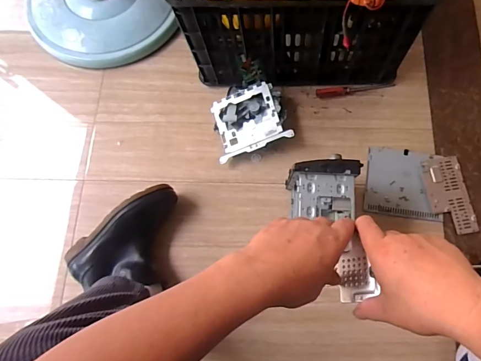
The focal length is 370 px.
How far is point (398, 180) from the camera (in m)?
0.833
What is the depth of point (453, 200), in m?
0.824
